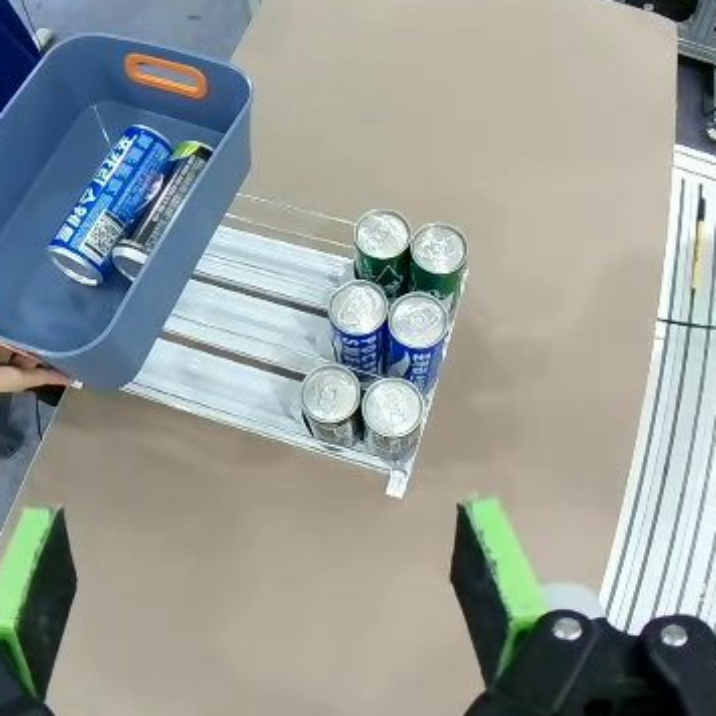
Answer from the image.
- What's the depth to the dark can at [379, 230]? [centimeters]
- around 64.7 centimeters
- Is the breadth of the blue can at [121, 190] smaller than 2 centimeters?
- no
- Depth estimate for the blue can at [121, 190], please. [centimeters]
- around 56.0 centimeters
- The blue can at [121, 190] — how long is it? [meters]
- around 0.137 meters
